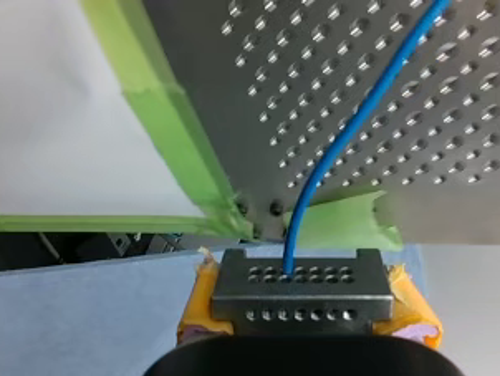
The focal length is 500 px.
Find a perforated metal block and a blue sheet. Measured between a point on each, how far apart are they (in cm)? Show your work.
Perforated metal block: pixel (303, 287), depth ≈ 11.4 cm
Blue sheet: pixel (63, 330), depth ≈ 50.9 cm
Gap in the image plane ≈ 25.6 cm
Depth gap = 50.9 - 11.4 = 39.5 cm
Straight-line distance = sqrt(gap in the image plane^2 + depth gap^2) = sqrt(25.6^2 + 39.5^2) = 47.1 cm
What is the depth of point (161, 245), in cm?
104.8
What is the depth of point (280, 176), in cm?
35.2
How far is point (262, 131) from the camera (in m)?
0.323
